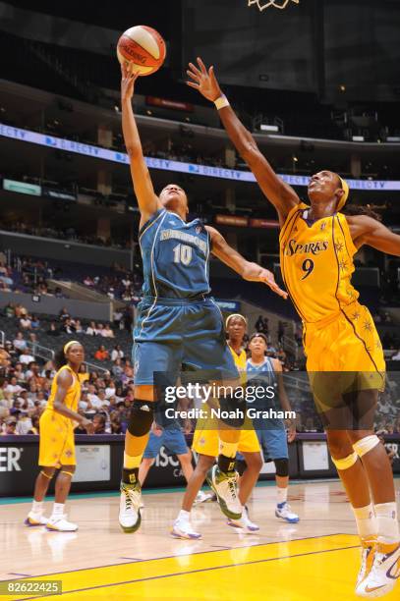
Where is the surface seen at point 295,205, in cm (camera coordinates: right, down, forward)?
(67, -67, 520)

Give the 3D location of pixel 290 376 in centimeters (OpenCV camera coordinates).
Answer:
(268, 226, 2189)

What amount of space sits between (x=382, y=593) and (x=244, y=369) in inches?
204

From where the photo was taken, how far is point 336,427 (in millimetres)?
4891

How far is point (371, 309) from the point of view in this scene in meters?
37.1

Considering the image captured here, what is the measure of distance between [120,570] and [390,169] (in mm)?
38747

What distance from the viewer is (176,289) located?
210 inches

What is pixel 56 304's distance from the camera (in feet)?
90.9

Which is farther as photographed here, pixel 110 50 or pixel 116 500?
pixel 110 50

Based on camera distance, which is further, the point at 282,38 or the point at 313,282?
the point at 282,38

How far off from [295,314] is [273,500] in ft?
78.5

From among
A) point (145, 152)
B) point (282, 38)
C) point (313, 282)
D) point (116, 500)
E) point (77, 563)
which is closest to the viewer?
point (313, 282)

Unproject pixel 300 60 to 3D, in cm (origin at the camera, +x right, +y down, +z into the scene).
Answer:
(404, -968, 2975)

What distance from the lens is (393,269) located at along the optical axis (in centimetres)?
3981

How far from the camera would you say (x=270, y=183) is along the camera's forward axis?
512 cm

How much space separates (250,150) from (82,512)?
7.21 meters

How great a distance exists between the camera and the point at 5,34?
34.7 metres

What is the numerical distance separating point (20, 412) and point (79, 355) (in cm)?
619

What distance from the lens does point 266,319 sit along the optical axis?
32.6 meters

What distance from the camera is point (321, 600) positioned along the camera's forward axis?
4.70 meters

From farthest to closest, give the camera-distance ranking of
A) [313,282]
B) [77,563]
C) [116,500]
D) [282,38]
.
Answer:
[282,38] → [116,500] → [77,563] → [313,282]

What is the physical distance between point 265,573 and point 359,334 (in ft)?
7.19

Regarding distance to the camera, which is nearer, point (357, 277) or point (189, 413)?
point (189, 413)
